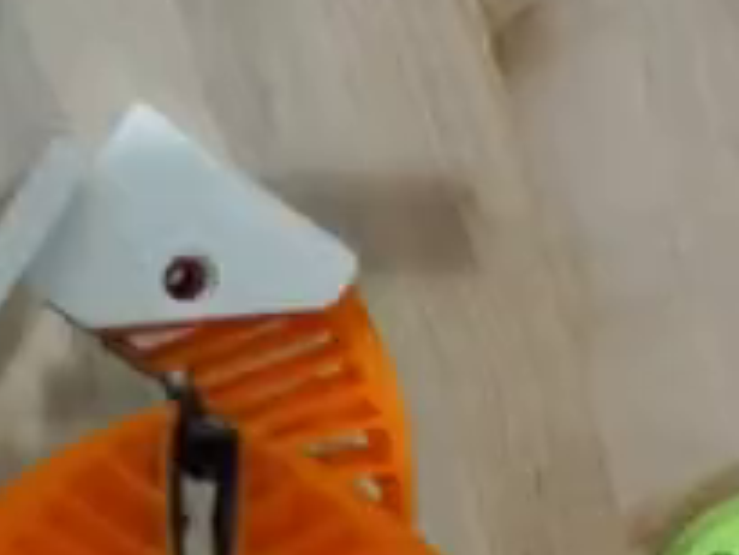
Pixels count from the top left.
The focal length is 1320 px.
### From where the camera is, is the spot at (45, 243) the more distant one compared to the spot at (203, 109)?
A. No B. Yes
A. No

### Please report the distance between the lens and the spot at (474, 481).
A. 783 millimetres B. 446 millimetres
B. 446 millimetres

### Depth to the spot at (156, 1), please.
A. 149 millimetres B. 90 millimetres C. 415 millimetres D. 249 millimetres
C. 415 millimetres

### Depth reading at the spot at (719, 23)?
A. 450 millimetres B. 187 millimetres C. 290 millimetres D. 120 millimetres
A. 450 millimetres

### distance camera the spot at (715, 261)
A. 456 millimetres B. 661 millimetres
A. 456 millimetres

### Guess how far the spot at (347, 27) is from the lens.
A. 874 millimetres B. 427 millimetres
B. 427 millimetres

